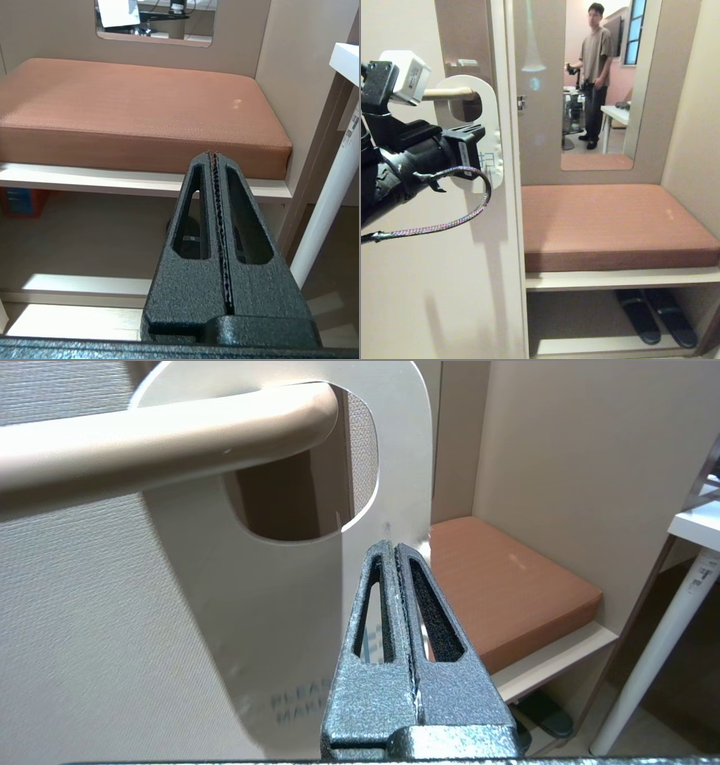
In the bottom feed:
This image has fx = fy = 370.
In this image, the depth of the sign at <270, 596> is roughly 11.9 centimeters.
The distance from the camera to point <714, 576> minus the distance to point <196, 655> comes out to 41.5 centimeters.
The distance from the camera to point <253, 600> comes out to 11.9 centimeters.
The segment joining point <63, 701> and the sign at <270, 596> has a length of 14.4 centimeters.
From the viewpoint of this photo, point <63, 701> is 18.0 centimeters away.
The camera is separated from point <702, 682> by 112.3 centimeters.
Point <562, 406> lies at roughly 73.5 centimeters from the camera.
Going straight from point <562, 406> to point <253, 600> covers 83.4 centimeters.
